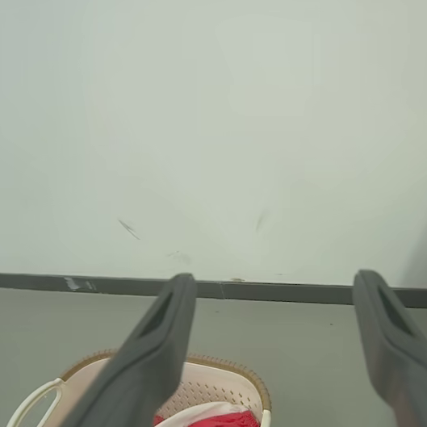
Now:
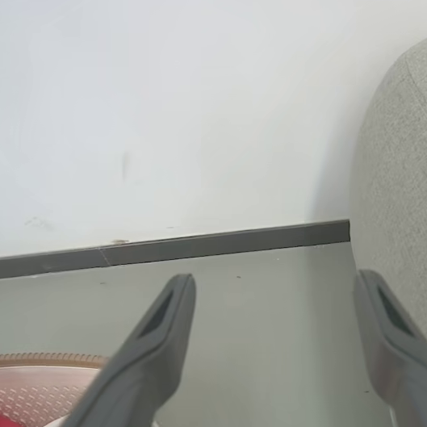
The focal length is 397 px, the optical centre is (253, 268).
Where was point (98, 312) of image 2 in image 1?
[210, 335]
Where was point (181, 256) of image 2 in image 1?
[284, 299]
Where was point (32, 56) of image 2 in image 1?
[214, 139]
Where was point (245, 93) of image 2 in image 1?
[367, 179]
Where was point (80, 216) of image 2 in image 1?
[212, 256]
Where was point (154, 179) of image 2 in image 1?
[278, 235]
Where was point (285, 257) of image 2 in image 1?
hidden
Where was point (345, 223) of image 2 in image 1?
out of view
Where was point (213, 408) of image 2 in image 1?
out of view
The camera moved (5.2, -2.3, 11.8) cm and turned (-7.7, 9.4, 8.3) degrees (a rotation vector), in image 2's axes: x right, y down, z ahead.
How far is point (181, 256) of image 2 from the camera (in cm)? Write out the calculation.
Same point in image 1: (284, 299)
Lens distortion: small
With the camera's turn undone = (284, 299) rotated by (7.7, -9.4, -8.3) degrees = (219, 246)
Shift in x = 219 - 181 = 38 px
Pixels from centre = 219 - 253 = -34 px
Depth = (focal length × move right - pixels from centre × move ahead) / shift = (397 × 5.2 - (-34) × 11.8) / 38 = (2064.4 - (-401.2)) / 38 = 2465.6 / 38 = 64.9 cm
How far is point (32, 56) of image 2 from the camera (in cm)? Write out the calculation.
Same point in image 1: (214, 139)
Lens distortion: too large to triangulate
Estimated depth ≈ 39.8 cm
